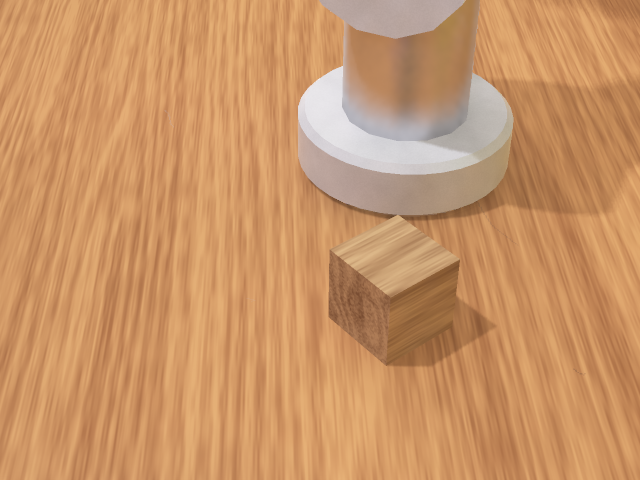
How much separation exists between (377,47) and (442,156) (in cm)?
6.8

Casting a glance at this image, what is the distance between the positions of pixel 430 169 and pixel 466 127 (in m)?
0.044

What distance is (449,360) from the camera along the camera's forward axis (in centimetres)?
50.7

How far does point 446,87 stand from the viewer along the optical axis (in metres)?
0.573

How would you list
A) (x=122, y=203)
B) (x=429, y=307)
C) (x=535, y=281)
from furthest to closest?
(x=122, y=203)
(x=535, y=281)
(x=429, y=307)

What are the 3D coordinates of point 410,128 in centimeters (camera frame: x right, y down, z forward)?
(4.9, -6.0, 58.3)

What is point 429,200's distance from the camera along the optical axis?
1.910 feet

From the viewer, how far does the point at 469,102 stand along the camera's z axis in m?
0.619

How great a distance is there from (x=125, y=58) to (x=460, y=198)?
26.8 centimetres

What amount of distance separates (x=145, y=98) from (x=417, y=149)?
19.9 cm

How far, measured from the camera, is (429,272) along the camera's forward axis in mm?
490

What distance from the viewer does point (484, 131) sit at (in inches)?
23.46

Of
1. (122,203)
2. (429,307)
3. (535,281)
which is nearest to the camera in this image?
(429,307)

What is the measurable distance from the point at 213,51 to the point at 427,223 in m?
0.230

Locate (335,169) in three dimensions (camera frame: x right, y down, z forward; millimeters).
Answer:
(8, -38, 587)

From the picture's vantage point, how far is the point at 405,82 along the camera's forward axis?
565mm

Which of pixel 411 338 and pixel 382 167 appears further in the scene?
pixel 382 167

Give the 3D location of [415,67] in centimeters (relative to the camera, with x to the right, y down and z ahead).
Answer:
(5.0, -8.9, 55.9)

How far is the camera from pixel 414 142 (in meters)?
0.587

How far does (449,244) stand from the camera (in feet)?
1.883

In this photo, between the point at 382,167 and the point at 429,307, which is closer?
the point at 429,307

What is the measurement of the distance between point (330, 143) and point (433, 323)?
128mm
